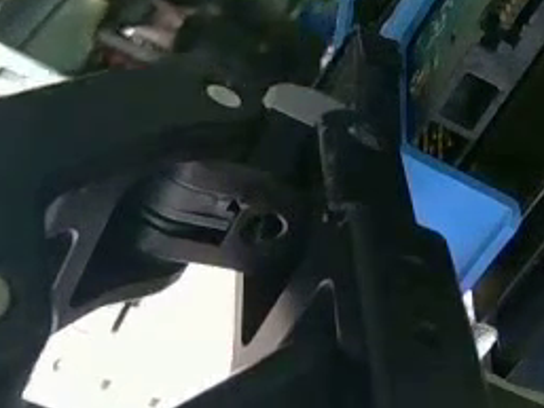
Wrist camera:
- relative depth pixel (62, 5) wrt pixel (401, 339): 13 inches
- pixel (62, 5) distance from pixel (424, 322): 14 inches
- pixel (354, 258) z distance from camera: 3 inches
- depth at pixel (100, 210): 4 inches
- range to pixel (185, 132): 4 inches
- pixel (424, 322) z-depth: 3 inches
